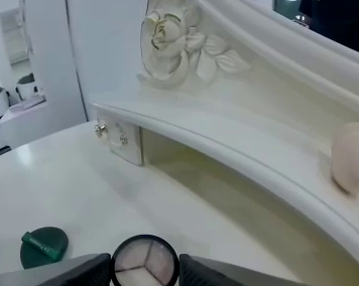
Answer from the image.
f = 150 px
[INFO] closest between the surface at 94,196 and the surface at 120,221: The surface at 120,221.
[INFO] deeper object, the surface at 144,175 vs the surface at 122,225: The surface at 144,175.
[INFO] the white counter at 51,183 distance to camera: 173 mm.
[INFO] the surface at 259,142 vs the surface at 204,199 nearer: The surface at 259,142.
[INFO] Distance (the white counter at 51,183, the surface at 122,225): 144 mm.
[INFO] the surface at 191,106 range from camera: 197 mm.
